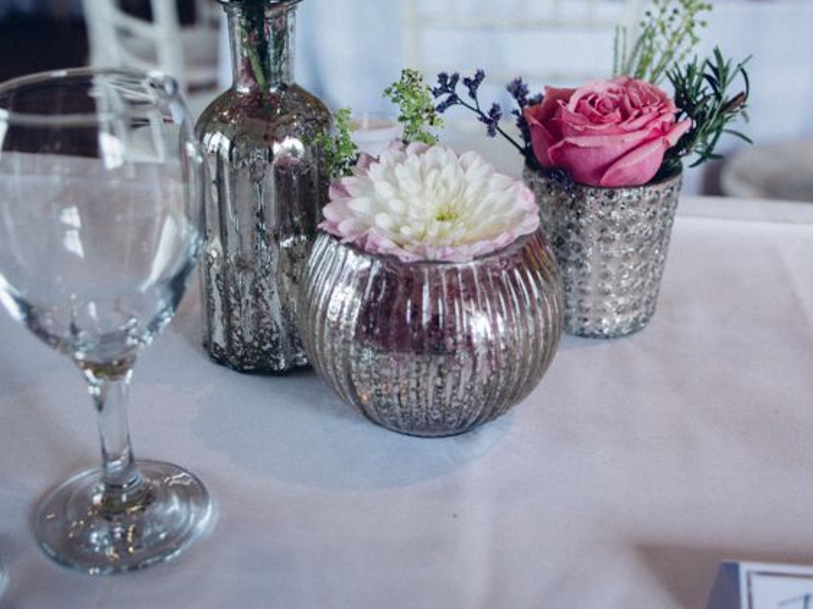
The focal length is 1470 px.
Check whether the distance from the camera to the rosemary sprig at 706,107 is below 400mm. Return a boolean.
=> false
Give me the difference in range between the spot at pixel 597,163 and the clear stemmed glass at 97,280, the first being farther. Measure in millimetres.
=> 86mm
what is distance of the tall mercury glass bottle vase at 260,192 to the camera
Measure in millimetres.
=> 583mm
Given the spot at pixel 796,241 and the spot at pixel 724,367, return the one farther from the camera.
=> the spot at pixel 796,241
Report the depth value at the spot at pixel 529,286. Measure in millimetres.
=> 539mm
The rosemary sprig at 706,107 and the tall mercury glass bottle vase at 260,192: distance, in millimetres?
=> 187mm
